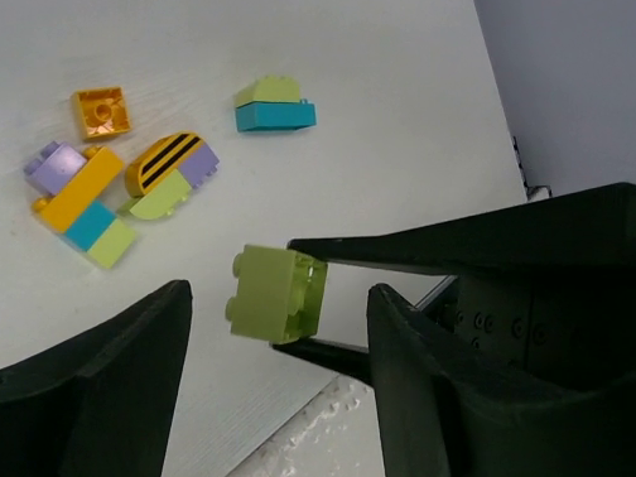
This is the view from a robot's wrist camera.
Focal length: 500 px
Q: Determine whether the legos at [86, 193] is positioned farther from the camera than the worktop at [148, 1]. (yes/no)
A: No
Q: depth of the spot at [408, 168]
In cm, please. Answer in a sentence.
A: The distance between the lens and the spot at [408, 168] is 55.9 cm.
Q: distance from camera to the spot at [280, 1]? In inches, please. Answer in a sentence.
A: The spot at [280, 1] has a depth from the camera of 17.6 in.
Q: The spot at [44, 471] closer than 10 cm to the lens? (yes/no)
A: Yes
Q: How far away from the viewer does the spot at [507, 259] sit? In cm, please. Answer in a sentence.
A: The spot at [507, 259] has a depth from the camera of 14.9 cm.
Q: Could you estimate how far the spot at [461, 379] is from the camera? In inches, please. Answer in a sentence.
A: The camera is separated from the spot at [461, 379] by 3.0 in.
